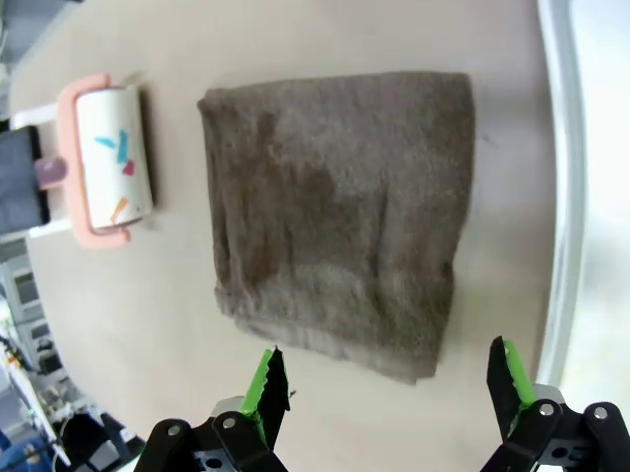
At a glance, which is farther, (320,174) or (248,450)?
(320,174)

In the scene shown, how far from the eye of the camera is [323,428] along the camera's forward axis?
25.7cm

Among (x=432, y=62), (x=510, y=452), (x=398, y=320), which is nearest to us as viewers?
(x=510, y=452)

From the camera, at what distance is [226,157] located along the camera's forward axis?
0.756ft

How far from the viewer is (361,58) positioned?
18.1 cm

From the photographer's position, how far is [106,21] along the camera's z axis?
0.287m

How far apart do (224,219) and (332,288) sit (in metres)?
0.087

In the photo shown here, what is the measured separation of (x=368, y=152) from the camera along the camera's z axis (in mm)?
184

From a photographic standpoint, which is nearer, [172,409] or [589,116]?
[589,116]

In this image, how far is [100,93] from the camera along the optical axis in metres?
0.235

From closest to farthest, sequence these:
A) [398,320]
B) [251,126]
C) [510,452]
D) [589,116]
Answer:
1. [510,452]
2. [589,116]
3. [398,320]
4. [251,126]

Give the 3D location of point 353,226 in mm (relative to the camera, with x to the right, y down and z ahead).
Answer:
(20, -5, 197)

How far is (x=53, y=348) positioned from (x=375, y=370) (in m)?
1.995

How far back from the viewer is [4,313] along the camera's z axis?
1.351 m

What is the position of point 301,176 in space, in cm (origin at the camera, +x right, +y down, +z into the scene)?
(-0.8, -3.3, 20.7)

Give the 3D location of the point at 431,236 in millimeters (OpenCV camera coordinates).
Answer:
(56, 0, 175)

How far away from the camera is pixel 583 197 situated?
5.50 inches

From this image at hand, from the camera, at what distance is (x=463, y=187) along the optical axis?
167mm

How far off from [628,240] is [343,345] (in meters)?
0.163

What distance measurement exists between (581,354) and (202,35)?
305 millimetres

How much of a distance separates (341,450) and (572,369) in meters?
0.178

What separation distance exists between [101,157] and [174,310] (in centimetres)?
14.8
